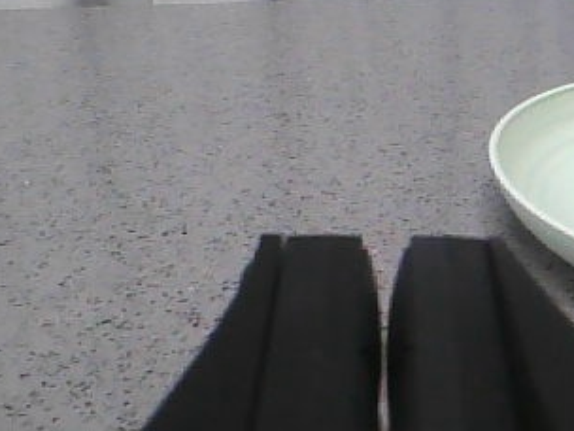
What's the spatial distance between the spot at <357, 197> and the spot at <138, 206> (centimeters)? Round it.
9
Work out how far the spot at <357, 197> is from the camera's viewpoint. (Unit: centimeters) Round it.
38
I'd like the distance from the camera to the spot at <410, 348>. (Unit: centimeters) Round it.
10
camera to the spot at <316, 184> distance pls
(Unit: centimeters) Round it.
39
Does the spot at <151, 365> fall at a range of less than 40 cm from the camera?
Yes.
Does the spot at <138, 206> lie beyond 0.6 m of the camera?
No.
